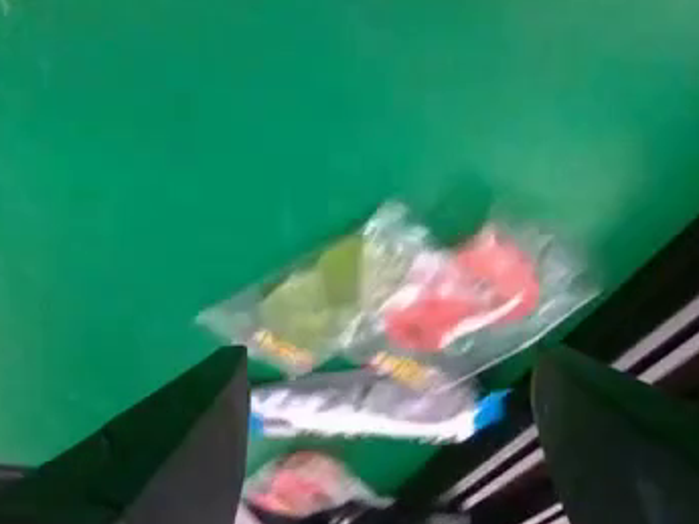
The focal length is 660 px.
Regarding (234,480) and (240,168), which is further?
(240,168)

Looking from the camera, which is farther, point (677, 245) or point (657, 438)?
point (677, 245)

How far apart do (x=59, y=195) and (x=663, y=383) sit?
6.69 inches

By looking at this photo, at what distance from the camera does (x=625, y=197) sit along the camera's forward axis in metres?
0.161

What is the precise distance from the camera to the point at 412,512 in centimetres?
28.6

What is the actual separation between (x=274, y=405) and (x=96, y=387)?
65mm

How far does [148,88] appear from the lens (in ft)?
0.431

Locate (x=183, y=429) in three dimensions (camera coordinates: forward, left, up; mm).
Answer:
(74, 19, -19)

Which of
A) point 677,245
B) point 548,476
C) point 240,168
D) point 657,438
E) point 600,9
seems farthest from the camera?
point 548,476

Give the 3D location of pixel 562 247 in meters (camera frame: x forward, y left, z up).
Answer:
(0.176, -0.056, 0.004)

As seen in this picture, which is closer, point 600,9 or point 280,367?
point 600,9

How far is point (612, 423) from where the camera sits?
81 mm

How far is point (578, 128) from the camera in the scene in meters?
0.145

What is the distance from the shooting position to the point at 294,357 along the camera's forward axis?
0.661 feet

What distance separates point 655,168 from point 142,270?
13.1 cm

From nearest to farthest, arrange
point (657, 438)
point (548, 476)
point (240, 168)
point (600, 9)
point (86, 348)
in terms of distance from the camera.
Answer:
point (657, 438) < point (600, 9) < point (240, 168) < point (86, 348) < point (548, 476)

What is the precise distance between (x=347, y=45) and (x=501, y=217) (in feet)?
0.209

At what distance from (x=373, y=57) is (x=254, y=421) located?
142 millimetres

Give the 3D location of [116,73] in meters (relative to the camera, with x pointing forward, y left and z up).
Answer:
(0.128, 0.046, 0.037)

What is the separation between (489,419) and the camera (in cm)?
22.4

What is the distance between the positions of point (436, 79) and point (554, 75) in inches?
0.93

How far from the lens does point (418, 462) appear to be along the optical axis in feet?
0.900

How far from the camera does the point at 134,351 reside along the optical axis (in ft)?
0.689
